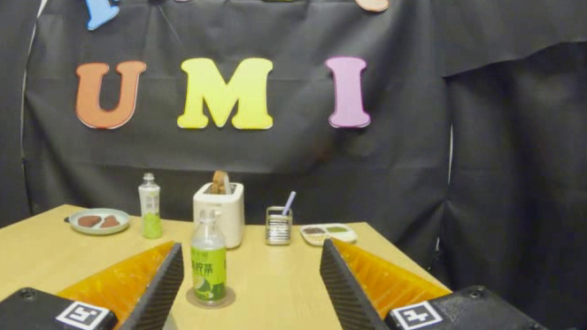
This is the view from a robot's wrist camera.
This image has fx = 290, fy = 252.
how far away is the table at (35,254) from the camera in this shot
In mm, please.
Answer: It's 459 mm away.
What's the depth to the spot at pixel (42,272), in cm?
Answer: It's 40.0 cm away.
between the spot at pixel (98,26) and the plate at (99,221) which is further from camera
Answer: My answer is the spot at pixel (98,26).
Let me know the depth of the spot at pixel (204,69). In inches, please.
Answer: Around 38.1 in.
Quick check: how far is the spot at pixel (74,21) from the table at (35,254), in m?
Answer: Roughly 1.155 m in a straight line.
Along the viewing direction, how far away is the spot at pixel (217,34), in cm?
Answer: About 95.6 cm.
